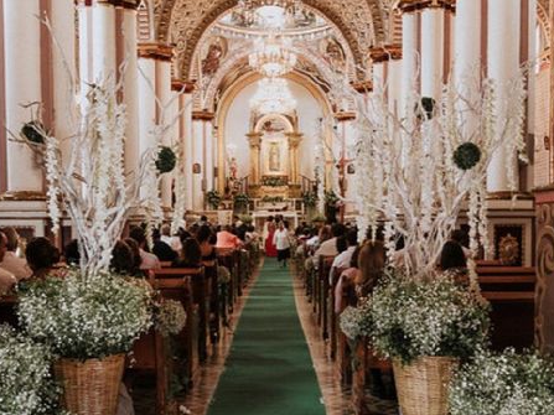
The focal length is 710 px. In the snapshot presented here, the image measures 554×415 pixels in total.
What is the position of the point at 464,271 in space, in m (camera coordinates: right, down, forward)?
(1.33, 0.46, 4.99)

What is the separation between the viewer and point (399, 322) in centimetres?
396

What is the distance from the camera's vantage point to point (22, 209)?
762 cm

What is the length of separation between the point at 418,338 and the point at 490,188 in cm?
509

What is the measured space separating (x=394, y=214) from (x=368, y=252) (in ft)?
2.01

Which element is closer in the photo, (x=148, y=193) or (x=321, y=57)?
(x=148, y=193)

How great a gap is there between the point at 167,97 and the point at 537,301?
1404 centimetres

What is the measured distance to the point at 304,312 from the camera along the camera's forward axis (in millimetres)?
10545

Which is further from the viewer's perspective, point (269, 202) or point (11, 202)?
point (269, 202)

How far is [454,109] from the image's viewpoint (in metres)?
4.20

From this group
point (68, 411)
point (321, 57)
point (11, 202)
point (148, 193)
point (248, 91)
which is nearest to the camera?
point (68, 411)

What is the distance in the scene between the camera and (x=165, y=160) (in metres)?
5.00

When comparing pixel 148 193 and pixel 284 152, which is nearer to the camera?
pixel 148 193

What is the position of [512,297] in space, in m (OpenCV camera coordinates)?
(1.67, 0.64, 4.95)

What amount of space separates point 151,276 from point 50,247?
92 centimetres

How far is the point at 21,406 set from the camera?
3.31 m

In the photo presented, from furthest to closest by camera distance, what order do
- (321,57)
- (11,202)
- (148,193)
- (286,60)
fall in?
(321,57)
(286,60)
(11,202)
(148,193)

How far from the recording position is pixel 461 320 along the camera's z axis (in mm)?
3906

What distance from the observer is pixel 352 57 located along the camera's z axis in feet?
73.7

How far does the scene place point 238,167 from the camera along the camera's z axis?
33.1m

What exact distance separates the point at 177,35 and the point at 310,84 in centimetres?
1190

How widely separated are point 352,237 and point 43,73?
12.5ft

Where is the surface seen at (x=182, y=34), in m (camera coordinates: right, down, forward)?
(-2.84, -5.24, 21.78)
